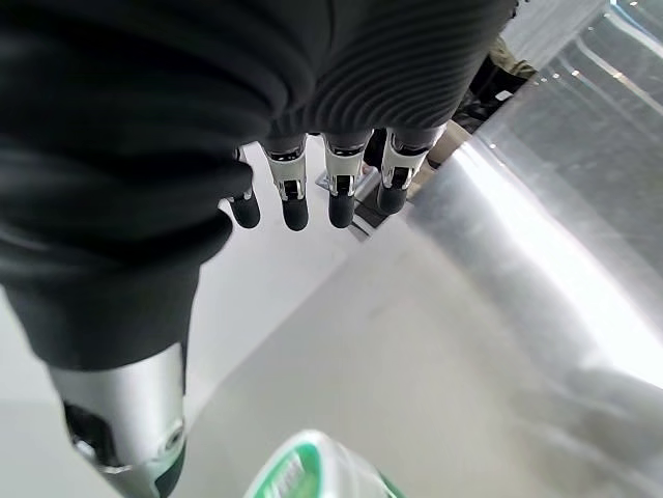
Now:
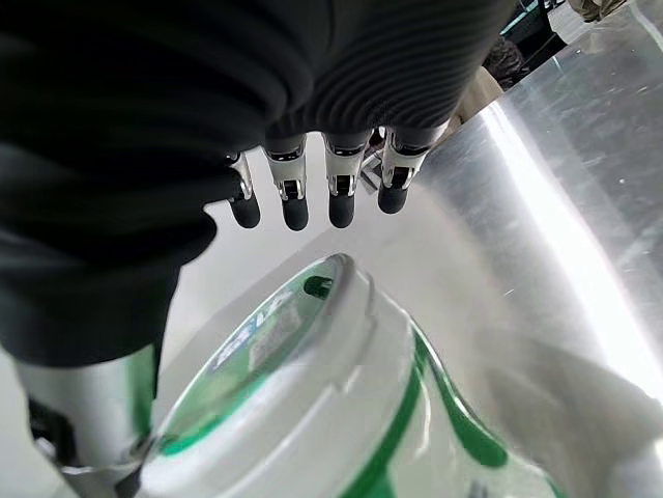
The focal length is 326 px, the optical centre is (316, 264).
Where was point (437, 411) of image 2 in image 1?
out of view
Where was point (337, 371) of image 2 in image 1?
out of view
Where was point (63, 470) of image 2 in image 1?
on the gripper
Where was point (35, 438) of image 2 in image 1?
on the gripper
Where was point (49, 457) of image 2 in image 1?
on the gripper
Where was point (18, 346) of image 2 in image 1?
on the gripper
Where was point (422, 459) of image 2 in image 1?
out of view
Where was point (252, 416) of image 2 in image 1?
out of view
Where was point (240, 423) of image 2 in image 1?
out of view
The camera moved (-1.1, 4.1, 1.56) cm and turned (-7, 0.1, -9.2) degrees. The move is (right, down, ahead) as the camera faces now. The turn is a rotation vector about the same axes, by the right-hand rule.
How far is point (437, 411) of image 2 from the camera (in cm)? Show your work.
Match in image 1: out of view, so can't triangulate
Depth ≈ 10.2 cm
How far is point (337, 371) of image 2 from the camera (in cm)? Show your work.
Match in image 1: out of view, so can't triangulate
Depth ≈ 10.4 cm
